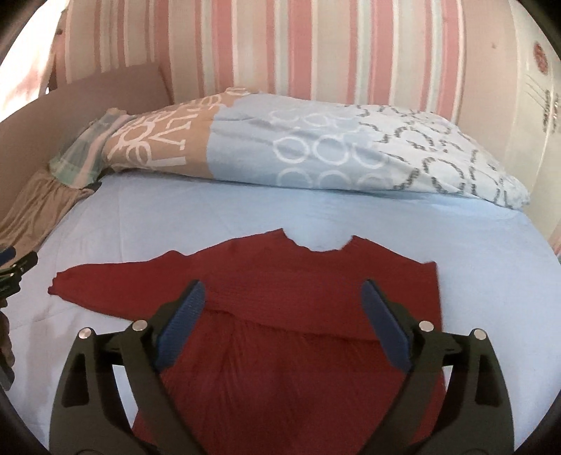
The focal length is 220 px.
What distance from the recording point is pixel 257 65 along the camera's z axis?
3.771 feet

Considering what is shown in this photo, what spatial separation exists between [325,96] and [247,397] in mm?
1499

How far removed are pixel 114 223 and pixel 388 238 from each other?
675 mm

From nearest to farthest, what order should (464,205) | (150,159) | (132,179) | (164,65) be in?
(464,205) → (150,159) → (132,179) → (164,65)

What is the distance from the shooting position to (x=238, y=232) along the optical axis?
0.44 meters

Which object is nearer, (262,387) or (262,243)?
(262,387)

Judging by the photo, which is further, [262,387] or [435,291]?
[435,291]

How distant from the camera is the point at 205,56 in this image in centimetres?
112.7

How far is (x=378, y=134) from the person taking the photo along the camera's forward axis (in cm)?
58.2

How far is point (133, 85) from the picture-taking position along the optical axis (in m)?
0.98

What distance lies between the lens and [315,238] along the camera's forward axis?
16.56 inches

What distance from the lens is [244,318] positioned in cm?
28.1

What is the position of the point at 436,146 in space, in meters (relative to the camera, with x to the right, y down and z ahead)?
(0.534, -0.266, 0.567)

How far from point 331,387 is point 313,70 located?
1.50 m

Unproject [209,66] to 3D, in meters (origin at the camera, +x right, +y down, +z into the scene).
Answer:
(-0.503, -1.115, 1.177)

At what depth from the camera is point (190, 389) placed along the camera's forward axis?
0.19 meters

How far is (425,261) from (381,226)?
0.13 meters

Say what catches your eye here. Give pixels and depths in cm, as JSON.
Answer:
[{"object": "light blue bed sheet", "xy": [245, 209], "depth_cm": 49.8}, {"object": "patterned pillow", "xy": [315, 150], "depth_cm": 52.0}]
